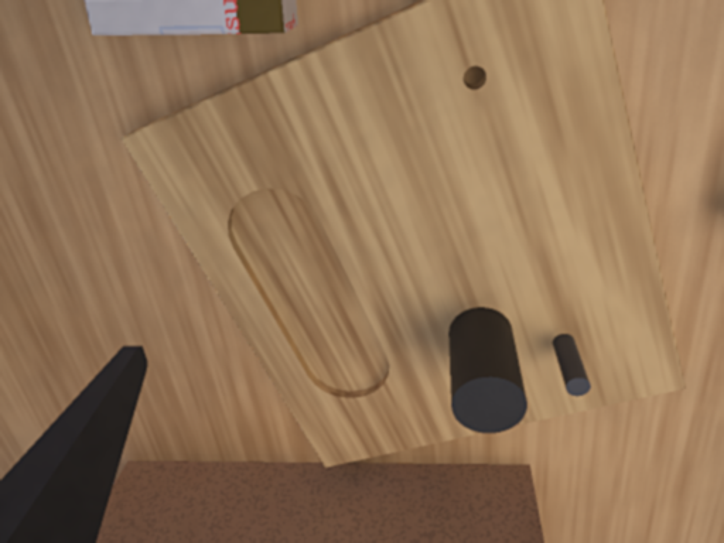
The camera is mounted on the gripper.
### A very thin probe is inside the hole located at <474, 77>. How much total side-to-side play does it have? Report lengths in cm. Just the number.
0.6

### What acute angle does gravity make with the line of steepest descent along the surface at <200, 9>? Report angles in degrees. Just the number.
90

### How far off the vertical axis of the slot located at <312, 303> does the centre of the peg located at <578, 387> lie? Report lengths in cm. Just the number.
8.5

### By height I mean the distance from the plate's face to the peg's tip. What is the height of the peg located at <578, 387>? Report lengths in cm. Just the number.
2.3

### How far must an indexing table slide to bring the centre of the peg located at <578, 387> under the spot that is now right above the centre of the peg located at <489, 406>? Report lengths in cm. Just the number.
2.8

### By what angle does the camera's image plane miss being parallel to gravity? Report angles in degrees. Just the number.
60

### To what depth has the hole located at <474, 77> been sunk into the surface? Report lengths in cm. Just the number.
0.7

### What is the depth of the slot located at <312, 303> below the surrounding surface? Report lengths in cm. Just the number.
0.4

